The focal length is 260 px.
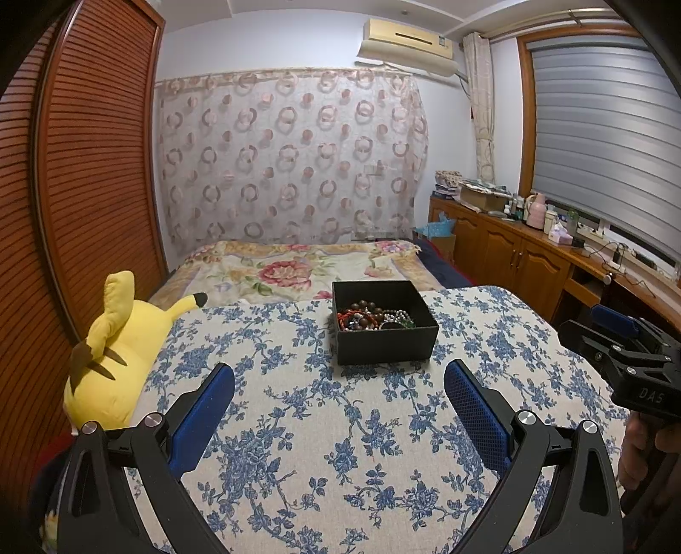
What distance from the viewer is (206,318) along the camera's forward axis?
1.324 feet

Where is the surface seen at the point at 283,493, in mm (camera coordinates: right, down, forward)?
(-50, 179, 176)

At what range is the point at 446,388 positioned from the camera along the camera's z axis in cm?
10.7

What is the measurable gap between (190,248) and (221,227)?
0.36 meters

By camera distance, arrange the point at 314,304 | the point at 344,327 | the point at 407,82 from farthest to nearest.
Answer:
the point at 407,82 → the point at 314,304 → the point at 344,327

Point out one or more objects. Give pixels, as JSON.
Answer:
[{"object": "open black rectangular cardboard box", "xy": [385, 326]}]

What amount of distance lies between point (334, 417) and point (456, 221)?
2.03 metres

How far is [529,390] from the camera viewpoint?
0.27 metres

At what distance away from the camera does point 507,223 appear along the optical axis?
142.4 centimetres

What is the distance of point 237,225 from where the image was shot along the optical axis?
2028 mm

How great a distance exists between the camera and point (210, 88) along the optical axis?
4.690 feet

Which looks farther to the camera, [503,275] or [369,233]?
[369,233]

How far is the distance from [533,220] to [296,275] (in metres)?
1.55

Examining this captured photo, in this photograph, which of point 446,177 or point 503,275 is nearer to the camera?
point 503,275

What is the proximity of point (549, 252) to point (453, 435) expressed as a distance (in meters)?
1.39

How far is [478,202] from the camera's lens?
165.0cm

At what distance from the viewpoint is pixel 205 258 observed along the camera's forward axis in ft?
4.05

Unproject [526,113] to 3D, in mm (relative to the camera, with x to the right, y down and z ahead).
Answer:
(1440, -1368, 1281)
